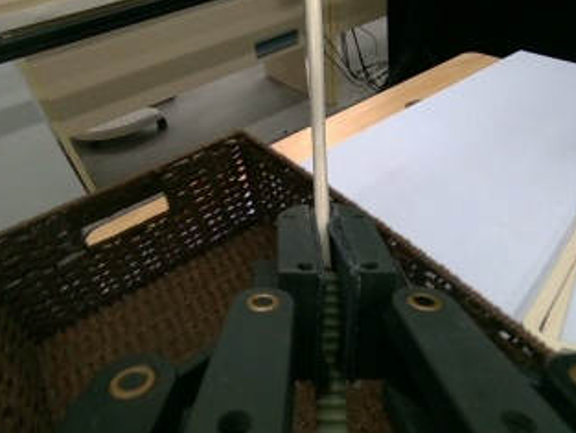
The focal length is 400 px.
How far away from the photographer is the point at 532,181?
0.466 metres

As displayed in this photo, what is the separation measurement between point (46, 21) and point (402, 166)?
1.176 m

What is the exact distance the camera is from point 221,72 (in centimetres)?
157.4

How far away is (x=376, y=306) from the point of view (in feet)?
0.261

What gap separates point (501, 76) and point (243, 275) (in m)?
0.570

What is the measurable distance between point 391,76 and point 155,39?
948mm

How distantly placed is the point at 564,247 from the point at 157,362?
17.10 inches

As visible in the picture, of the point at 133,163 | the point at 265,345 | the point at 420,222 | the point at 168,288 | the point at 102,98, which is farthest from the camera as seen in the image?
the point at 133,163

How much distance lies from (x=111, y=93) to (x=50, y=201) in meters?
0.433

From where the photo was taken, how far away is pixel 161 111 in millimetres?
2127

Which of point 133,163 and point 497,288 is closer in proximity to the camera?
point 497,288

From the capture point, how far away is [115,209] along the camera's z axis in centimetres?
35.0

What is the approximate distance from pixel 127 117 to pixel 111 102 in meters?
0.514

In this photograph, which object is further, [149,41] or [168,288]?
[149,41]

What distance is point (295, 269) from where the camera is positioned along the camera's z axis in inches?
3.17

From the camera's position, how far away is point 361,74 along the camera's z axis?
2042 millimetres

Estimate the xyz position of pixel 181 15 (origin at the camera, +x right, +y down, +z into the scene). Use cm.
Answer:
(-37.2, -69.7, 137.1)

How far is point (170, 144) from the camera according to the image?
1845 mm

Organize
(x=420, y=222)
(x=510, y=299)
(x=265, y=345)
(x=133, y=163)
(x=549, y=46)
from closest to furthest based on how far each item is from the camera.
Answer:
(x=265, y=345) → (x=510, y=299) → (x=420, y=222) → (x=549, y=46) → (x=133, y=163)

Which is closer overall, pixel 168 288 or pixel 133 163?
pixel 168 288

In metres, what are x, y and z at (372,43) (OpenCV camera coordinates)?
(0.433, -0.891, 2.055)

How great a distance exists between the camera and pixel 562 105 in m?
0.580

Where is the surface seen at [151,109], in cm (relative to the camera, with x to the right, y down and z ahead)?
(-66.4, -52.0, 192.6)
